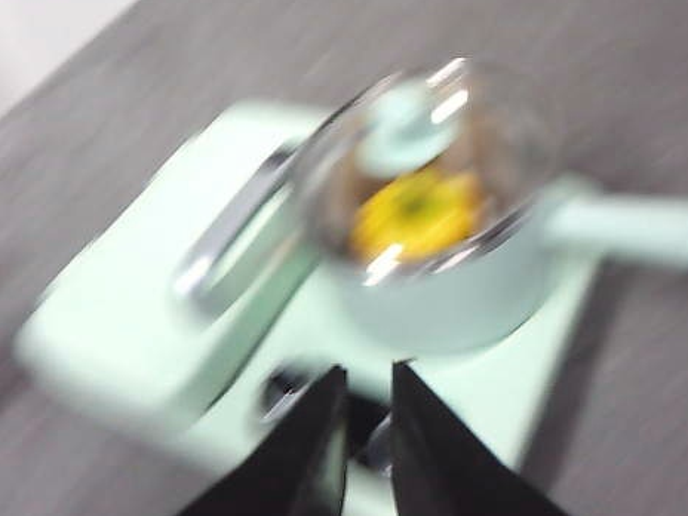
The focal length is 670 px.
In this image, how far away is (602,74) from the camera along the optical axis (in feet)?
2.002

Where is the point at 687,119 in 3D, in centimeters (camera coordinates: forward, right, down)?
(54.4, 28.5, -11.5)

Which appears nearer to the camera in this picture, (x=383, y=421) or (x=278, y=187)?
(x=383, y=421)

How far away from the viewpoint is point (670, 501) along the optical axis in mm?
367

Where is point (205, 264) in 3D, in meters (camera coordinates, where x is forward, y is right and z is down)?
(0.421, -0.086, 0.004)

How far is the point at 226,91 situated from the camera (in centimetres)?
79.1

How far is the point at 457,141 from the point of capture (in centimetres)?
40.6

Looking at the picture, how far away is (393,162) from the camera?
1.211 feet

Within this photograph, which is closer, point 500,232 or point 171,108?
point 500,232

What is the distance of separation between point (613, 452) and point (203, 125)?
0.548 metres

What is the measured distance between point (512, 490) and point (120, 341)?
0.405 meters

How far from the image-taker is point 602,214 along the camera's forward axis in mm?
357

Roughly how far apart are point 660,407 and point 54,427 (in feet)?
1.426

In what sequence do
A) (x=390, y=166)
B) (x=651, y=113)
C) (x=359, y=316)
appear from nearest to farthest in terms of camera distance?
1. (x=390, y=166)
2. (x=359, y=316)
3. (x=651, y=113)

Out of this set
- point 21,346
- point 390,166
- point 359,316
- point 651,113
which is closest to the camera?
point 390,166

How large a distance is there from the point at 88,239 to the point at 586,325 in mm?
482

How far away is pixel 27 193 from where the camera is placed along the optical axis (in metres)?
0.767

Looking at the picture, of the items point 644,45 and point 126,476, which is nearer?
point 126,476

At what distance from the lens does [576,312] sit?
40.7cm

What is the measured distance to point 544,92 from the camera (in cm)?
61.9

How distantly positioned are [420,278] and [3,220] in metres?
0.573

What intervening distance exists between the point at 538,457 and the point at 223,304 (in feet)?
0.709

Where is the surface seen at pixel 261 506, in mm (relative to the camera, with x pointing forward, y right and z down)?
(78, -9, 28)
